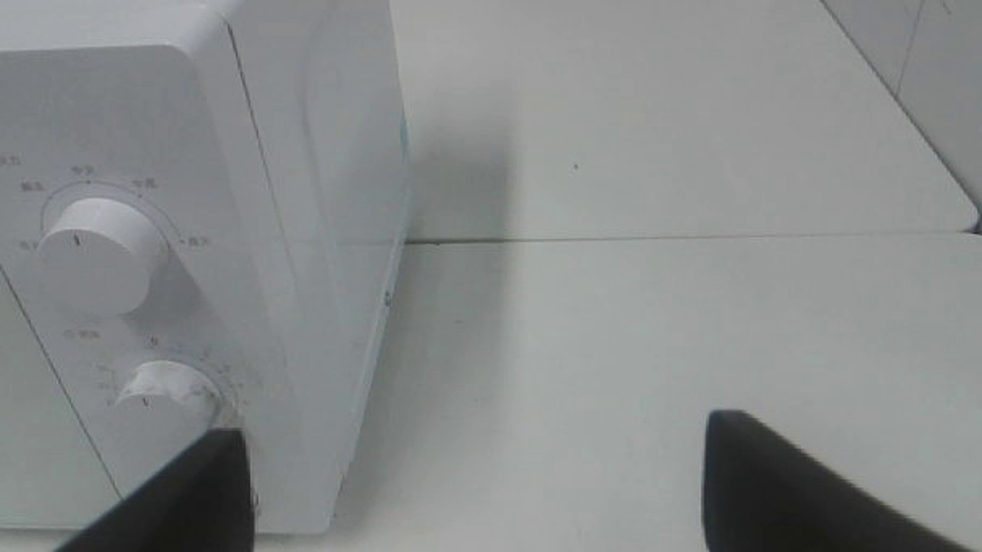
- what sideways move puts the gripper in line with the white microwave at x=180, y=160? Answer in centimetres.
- 8 centimetres left or so.
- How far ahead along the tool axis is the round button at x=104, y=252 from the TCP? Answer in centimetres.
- The round button at x=104, y=252: 11 centimetres.
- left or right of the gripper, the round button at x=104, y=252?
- Pretty sure it's left.
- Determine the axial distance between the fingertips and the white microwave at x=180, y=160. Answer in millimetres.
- Something like 121 millimetres.
